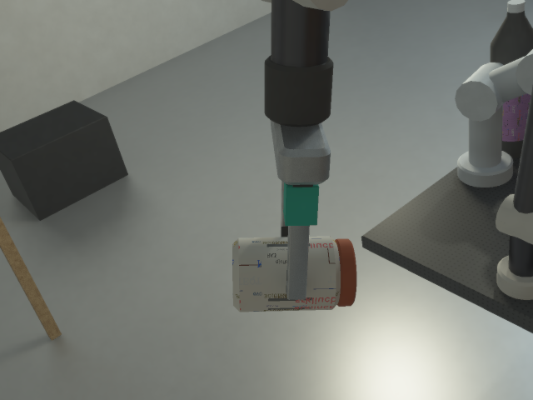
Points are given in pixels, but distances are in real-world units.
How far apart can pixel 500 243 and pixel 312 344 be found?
3.134 feet

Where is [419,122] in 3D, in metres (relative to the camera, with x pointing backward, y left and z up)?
(-2.942, -0.751, 0.383)

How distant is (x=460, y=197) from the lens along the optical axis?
3.814 ft

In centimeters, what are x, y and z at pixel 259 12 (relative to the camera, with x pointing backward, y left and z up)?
(-493.3, 5.8, 154.8)

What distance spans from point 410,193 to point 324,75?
2060 mm

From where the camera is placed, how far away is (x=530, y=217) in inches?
33.17

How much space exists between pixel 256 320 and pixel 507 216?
1.261 meters

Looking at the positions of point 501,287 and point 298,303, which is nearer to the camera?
point 298,303

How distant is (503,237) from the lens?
3.419 ft

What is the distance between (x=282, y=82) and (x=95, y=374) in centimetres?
171.2

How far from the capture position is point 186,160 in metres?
3.070

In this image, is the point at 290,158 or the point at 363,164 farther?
the point at 363,164

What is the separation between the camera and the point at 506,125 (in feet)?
3.959

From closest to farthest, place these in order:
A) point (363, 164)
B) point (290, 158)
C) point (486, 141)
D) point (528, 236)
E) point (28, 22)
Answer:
point (290, 158) < point (528, 236) < point (486, 141) < point (363, 164) < point (28, 22)

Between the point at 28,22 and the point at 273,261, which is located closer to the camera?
the point at 273,261

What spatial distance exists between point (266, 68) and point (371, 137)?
249.5 centimetres

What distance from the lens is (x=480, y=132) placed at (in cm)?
113.2

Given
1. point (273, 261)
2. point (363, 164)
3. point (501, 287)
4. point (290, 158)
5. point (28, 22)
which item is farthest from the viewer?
point (28, 22)

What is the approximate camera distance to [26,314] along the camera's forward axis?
226.4 centimetres

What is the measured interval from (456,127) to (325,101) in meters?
2.513

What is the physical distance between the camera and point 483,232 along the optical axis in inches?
41.93

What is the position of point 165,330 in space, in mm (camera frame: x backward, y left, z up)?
(-2048, 346, -446)

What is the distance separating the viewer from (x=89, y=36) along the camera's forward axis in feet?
13.134
